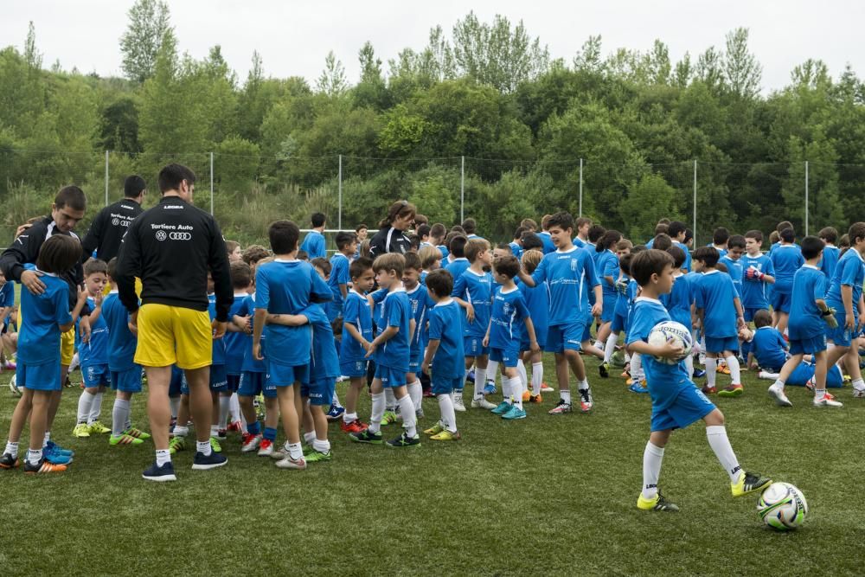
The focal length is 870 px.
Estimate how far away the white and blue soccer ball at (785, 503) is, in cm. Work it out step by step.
Edge pixels: (756, 506), (808, 506)
True size ≈ 28.7 cm
Size in pixels = 808 − 756 = 52 px
Depth = focal length × true size / size in pixels = 870 × 28.7 / 52 = 480.2 cm
